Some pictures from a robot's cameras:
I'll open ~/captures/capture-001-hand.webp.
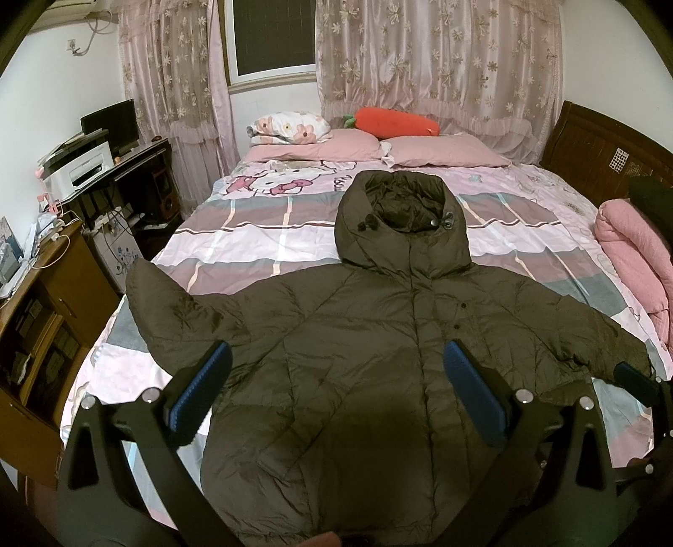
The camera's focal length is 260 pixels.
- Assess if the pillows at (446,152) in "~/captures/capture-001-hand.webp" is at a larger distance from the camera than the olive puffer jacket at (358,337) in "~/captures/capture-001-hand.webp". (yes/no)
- yes
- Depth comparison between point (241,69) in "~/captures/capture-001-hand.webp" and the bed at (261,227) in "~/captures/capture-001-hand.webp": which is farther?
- My answer is point (241,69) in "~/captures/capture-001-hand.webp".
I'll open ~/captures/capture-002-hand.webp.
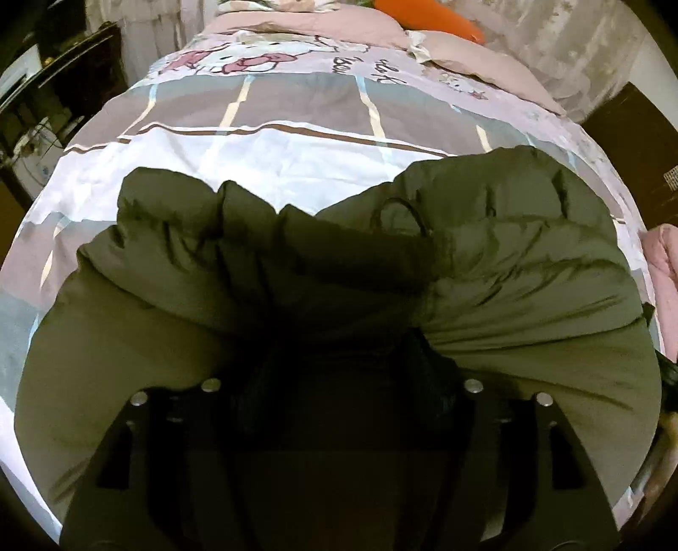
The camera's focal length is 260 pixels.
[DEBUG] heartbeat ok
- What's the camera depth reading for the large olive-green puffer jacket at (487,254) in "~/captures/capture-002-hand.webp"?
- 10.9 centimeters.
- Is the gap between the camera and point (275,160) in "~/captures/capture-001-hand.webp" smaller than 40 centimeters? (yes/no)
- no
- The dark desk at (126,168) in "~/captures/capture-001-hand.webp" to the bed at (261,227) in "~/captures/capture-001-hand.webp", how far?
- About 118.4 centimeters.
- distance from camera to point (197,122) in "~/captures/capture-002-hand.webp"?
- I'd say 26.2 centimeters.
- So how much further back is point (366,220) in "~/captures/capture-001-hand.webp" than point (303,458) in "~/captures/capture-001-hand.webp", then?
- About 28.1 centimeters further away.
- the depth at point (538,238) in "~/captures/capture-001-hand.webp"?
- Maybe 60.6 centimeters.
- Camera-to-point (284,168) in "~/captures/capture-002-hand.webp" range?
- 23.7 centimeters from the camera.
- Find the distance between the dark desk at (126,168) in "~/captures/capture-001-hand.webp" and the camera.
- The depth is 104.1 centimeters.
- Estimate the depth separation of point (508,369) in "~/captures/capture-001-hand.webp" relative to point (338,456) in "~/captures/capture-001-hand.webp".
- 8.0 centimeters farther.
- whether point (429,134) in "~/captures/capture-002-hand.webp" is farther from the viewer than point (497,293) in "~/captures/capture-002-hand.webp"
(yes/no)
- yes
